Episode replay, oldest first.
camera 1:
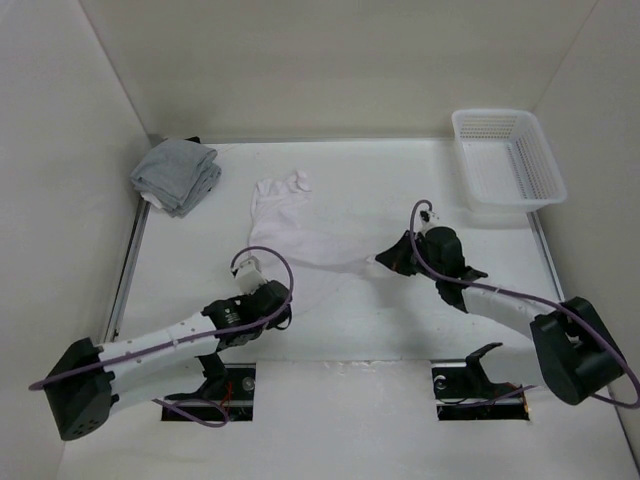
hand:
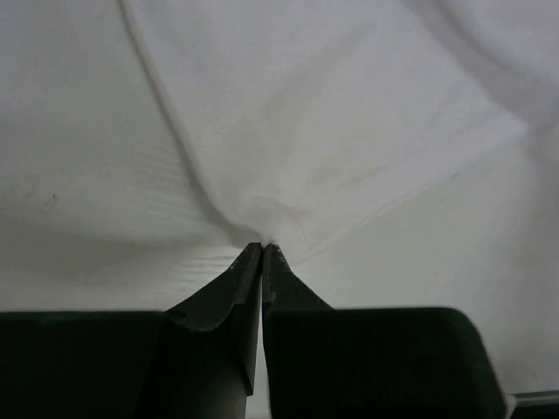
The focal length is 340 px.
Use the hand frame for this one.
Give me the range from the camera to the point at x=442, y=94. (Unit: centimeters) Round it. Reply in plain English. Around 20cm.
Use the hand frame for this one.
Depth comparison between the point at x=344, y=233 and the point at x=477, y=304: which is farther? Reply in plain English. The more distant is the point at x=477, y=304.
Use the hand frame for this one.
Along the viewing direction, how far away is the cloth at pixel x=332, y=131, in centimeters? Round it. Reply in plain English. 18cm, roughly.
